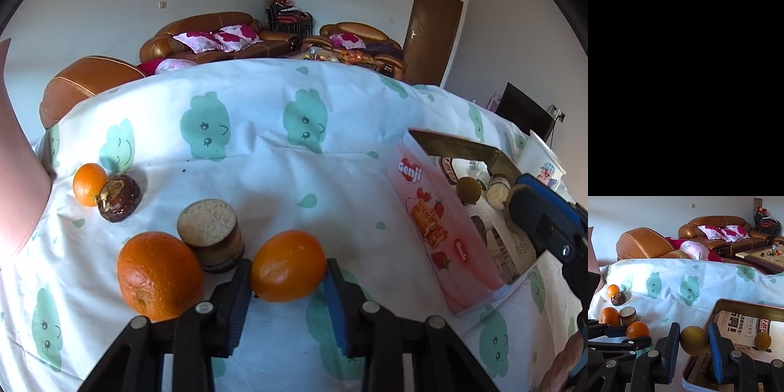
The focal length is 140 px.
[request] Which sits further from the lens, the yellow-green round fruit at (x=693, y=343) or the surface at (x=709, y=278)?
(A) the surface at (x=709, y=278)
(B) the yellow-green round fruit at (x=693, y=343)
[reply] A
[request] Where along the depth axis is the surface at (x=668, y=365), counting from the camera?
(A) 7.2 centimeters
(B) 4.5 centimeters
[reply] A
[request] Find the distance between the surface at (x=738, y=231) and the camera.
(A) 118.4 centimeters
(B) 258.1 centimeters
(C) 54.3 centimeters
(D) 24.9 centimeters
[reply] B
[request] how much farther is the smaller yellow-green fruit at (x=762, y=341) compared to the surface at (x=656, y=364)
(A) 20.5 centimeters
(B) 9.9 centimeters
[reply] B
[request] Which is nearer to the camera, would you say: the surface at (x=692, y=315) or the surface at (x=672, y=213)?
(A) the surface at (x=692, y=315)
(B) the surface at (x=672, y=213)
[reply] A
[request] The surface at (x=608, y=333) — depth?
(A) 9.4 centimeters
(B) 18.9 centimeters
[reply] B
[request] What's the spatial distance between the smaller yellow-green fruit at (x=762, y=341) and the yellow-green round fruit at (x=693, y=343)?
(A) 19.0 centimeters
(B) 12.4 centimeters
(C) 8.1 centimeters
[reply] B
